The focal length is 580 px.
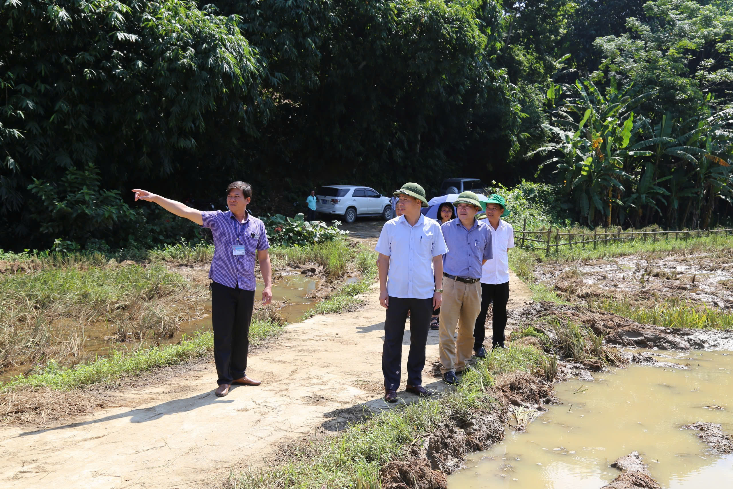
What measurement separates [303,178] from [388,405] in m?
22.2

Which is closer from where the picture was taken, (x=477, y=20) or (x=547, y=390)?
(x=547, y=390)

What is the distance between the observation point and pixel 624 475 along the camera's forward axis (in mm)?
4199

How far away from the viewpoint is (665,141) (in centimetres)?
2269

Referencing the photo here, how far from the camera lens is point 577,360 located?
274 inches

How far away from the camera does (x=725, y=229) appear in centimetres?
2039

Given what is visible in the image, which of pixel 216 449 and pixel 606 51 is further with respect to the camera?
pixel 606 51

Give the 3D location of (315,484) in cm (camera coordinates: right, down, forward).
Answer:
(-31, 147, 358)

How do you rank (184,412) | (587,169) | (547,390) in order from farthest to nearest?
(587,169)
(547,390)
(184,412)

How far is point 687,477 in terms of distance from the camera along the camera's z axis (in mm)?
4375

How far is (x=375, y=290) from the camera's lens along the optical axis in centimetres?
1101

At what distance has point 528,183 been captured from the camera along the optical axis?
25.3m

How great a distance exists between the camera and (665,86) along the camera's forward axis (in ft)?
80.4

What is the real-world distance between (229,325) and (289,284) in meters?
6.91

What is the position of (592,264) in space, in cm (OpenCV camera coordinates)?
(571, 51, 1475)

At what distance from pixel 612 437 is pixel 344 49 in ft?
66.2

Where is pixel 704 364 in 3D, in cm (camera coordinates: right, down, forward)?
(414, 147, 716)

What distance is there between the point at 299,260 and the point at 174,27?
643 cm

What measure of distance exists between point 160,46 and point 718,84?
28.2 m

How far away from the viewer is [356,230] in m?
21.0

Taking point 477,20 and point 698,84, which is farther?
point 698,84

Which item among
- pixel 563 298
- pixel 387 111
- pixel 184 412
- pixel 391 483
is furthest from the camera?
pixel 387 111

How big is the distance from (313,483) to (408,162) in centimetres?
2460
